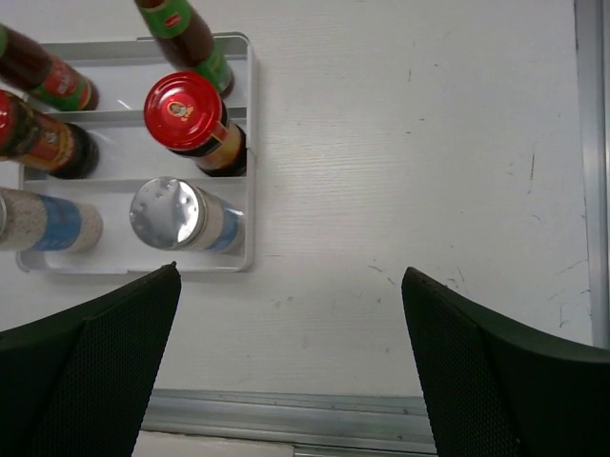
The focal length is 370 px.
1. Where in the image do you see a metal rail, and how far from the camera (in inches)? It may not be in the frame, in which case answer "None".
<334, 414>, 16.6 inches
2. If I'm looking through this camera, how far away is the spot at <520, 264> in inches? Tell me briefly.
Approximately 16.2 inches.
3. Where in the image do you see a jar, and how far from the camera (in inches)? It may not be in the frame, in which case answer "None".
<186, 109>, 12.1 inches
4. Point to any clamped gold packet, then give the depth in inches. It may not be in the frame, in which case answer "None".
None
